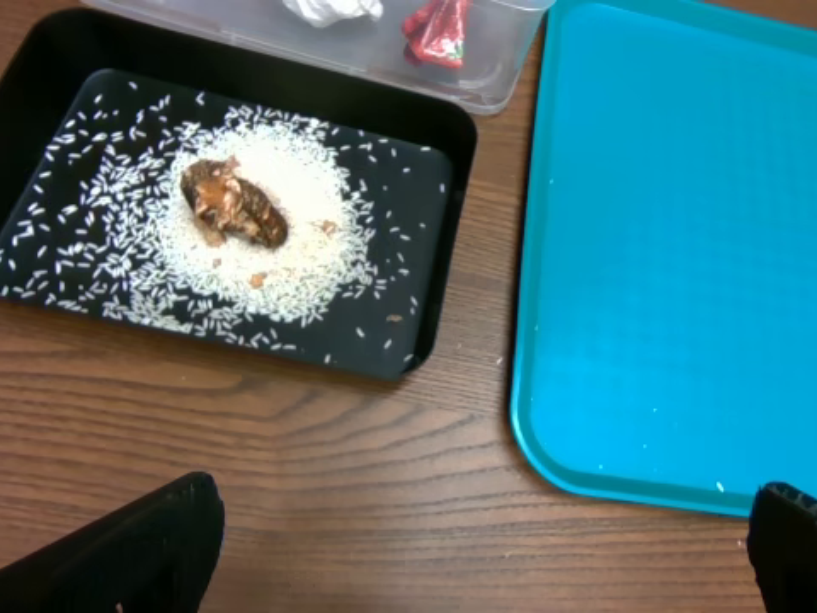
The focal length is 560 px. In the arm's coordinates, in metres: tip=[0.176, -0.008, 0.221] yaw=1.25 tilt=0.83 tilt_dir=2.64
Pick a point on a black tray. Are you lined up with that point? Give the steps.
Black tray: pixel (84, 45)
Going straight down, the gripper lands at: (404, 510)
Gap right in the picture: about -0.218 m
Gap up in the picture: about 0.271 m
Picture right, in the arm's axes = (cos(yaw), sin(yaw)) = (cos(1.25), sin(1.25)) = (0.315, 0.949)
Picture up, in the arm's axes = (-sin(yaw), cos(yaw)) = (-0.949, 0.315)
Move = gap right * picture right + gap up * picture up = -0.218 * (0.315, 0.949) + 0.271 * (-0.949, 0.315) = (-0.326, -0.122) m
Target = tip + move = (0.176, -0.008) + (-0.326, -0.122) = (-0.150, -0.130) m
Distance to move = sqrt((-0.326)^2 + (-0.122)^2) = 0.348 m
Lined up (within 0.02 m)? 0.348 >= 0.02, so no
